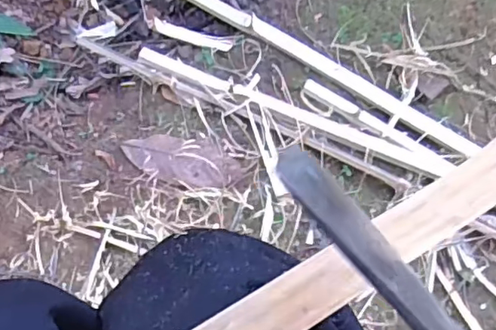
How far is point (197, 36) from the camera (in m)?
0.983
